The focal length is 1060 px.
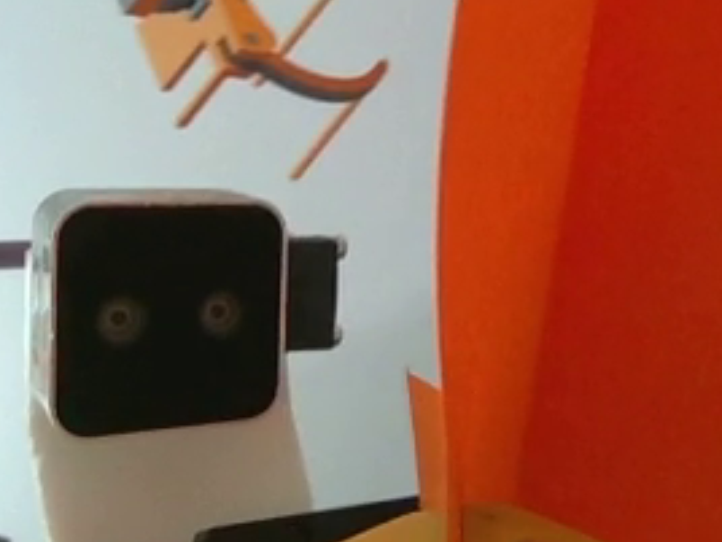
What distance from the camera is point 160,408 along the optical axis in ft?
0.654

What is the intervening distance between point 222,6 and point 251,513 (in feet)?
1.781

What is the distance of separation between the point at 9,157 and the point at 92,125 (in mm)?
56

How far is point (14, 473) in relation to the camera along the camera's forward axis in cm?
71.5

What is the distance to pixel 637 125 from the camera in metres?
0.143

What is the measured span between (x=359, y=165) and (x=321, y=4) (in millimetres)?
111

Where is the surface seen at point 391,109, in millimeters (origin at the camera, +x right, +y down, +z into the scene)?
(22, -110, 716)

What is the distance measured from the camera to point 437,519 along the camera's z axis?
0.087 metres

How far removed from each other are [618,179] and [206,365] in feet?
0.297

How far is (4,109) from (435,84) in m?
0.281

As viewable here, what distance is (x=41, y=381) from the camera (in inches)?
7.68

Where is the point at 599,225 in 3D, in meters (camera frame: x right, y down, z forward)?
(0.033, -0.006, 0.144)

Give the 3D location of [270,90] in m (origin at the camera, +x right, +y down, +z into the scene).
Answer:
(-0.059, -0.121, 0.709)

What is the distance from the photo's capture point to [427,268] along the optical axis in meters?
0.733

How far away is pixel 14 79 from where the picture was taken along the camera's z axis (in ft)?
2.281

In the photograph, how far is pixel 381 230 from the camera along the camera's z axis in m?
0.728

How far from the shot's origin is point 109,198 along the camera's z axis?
0.189m
